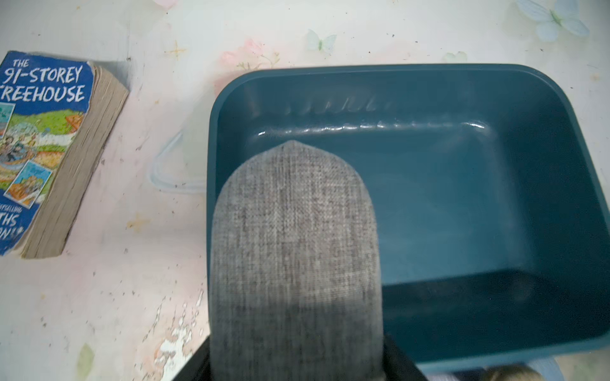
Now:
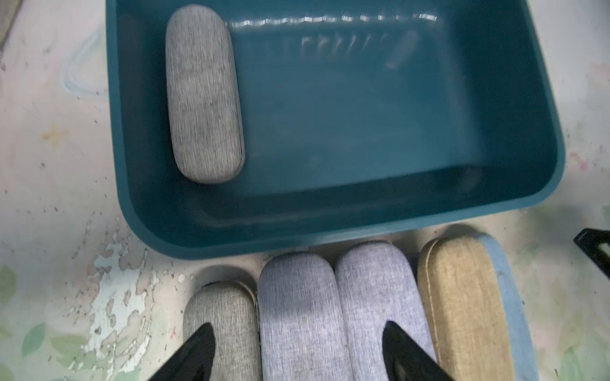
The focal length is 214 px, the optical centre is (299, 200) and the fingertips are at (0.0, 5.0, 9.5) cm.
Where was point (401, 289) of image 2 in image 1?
out of view
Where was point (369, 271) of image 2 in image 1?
out of view
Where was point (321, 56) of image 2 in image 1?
[374, 158]
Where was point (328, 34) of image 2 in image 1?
[381, 138]
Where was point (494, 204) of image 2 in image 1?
[562, 345]
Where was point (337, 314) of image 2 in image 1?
out of view
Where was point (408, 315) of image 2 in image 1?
out of view
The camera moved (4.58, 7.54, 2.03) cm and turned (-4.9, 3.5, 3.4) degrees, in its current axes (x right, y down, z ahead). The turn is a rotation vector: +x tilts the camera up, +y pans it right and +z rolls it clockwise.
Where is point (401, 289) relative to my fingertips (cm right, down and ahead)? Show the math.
In image 1: out of view, so can't triangulate
Depth by eye ≈ 15.6 cm
Right of the camera ≈ 7.5 cm
Down from the camera ≈ 6.0 cm
Offset = (right, down, depth) − fingertips = (7.5, 6.0, 15.6) − (0.0, 5.0, 9.5) = (7.5, 1.0, 6.1) cm
Would the fingertips close on that exact spot? no
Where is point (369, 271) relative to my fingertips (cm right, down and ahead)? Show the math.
In image 1: out of view, so can't triangulate
Depth by eye ≈ 15.9 cm
Right of the camera ≈ 5.3 cm
Down from the camera ≈ 4.9 cm
Offset = (right, down, depth) − fingertips = (5.3, 4.9, 15.9) − (0.0, 5.0, 9.5) = (5.3, -0.1, 6.4) cm
Would the fingertips close on that exact spot? no
